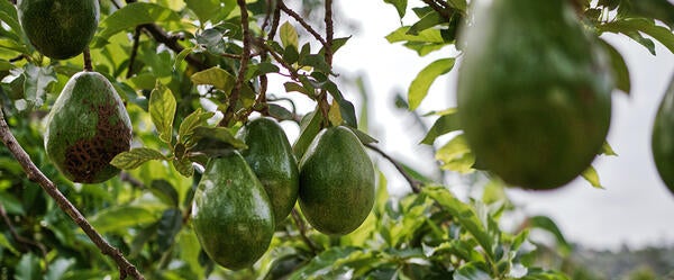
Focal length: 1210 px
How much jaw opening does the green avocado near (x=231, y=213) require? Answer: 0.08 m
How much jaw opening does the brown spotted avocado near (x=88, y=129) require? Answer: 0.09 m
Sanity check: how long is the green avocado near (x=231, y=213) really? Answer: 0.11 m
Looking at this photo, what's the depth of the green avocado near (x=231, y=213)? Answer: 1.18 m
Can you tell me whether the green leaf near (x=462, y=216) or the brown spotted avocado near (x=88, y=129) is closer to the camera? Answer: the brown spotted avocado
